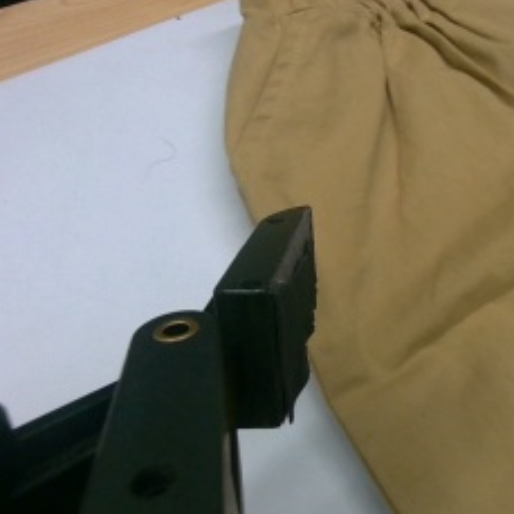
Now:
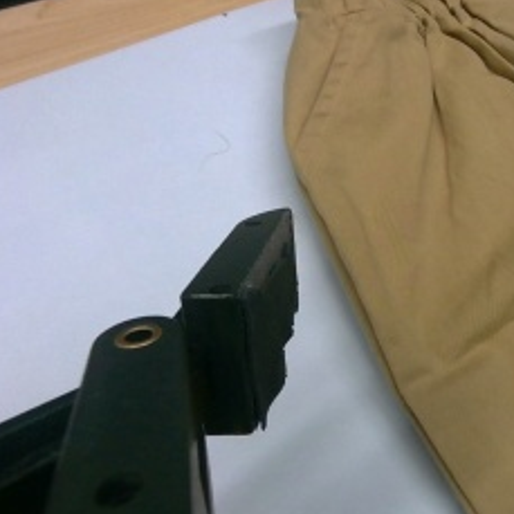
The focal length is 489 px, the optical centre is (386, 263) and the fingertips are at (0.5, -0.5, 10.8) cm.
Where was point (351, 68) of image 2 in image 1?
[294, 68]
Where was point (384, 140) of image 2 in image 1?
[330, 141]
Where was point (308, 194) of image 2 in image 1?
[246, 201]
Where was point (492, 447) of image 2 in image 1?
[429, 457]
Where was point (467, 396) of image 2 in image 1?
[406, 404]
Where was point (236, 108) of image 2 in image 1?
[183, 114]
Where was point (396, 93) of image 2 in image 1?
[343, 92]
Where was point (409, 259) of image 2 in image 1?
[353, 263]
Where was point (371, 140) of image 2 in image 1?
[316, 141]
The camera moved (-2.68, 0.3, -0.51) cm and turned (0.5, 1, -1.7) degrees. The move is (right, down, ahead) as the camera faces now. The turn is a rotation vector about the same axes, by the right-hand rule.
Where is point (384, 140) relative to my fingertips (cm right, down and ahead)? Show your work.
Same point in image 1: (330, 141)
Lens distortion: small
Corrected for the turn = (330, 141) rotated by (-0.5, -1, 1.7) degrees = (325, 144)
Parallax in x = 325 − 384 = -59 px
Pixels from centre = 325 − 386 = -61 px
Depth = (focal length × move right − pixels from centre × move ahead) ÷ parallax = (489 × (-2.68) − (-61) × (-0.51)) ÷ (-59) = (-1310.52 − 31.11) ÷ (-59) = -1341.63 ÷ (-59) = 22.7 cm
Right of the camera = (x − centre x) × depth ÷ focal length = (384 − 386) × 22.7 ÷ 489 = -0.1 cm
Down from the camera = (y − centre y) × depth ÷ focal length = (140 − 263) × 22.7 ÷ 489 = -5.7 cm
From the fingertips = (right, down, depth) − fingertips = (-0.1, -5.7, 22.7) − (0.5, -0.5, 10.8) = (-0.6, -5.2, 11.9) cm
Would closing now pinch that exact spot? no
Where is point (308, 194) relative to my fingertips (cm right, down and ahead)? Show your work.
Same point in image 1: (246, 201)
Lens distortion: small
Corrected for the turn = (246, 201) rotated by (-0.5, -1, 1.7) degrees = (239, 201)
Parallax in x = 239 − 308 = -69 px
Pixels from centre = 239 − 386 = -147 px
Depth = (focal length × move right − pixels from centre × move ahead) ÷ parallax = (489 × (-2.68) − (-147) × (-0.51)) ÷ (-69) = (-1310.52 − 74.97) ÷ (-69) = -1385.49 ÷ (-69) = 20.1 cm
Right of the camera = (x − centre x) × depth ÷ focal length = (308 − 386) × 20.1 ÷ 489 = -3.2 cm
Down from the camera = (y − centre y) × depth ÷ focal length = (194 − 263) × 20.1 ÷ 489 = -2.8 cm
From the fingertips = (right, down, depth) − fingertips = (-3.2, -2.8, 20.1) − (0.5, -0.5, 10.8) = (-3.7, -2.3, 9.3) cm
Would closing now pinch that exact spot? no
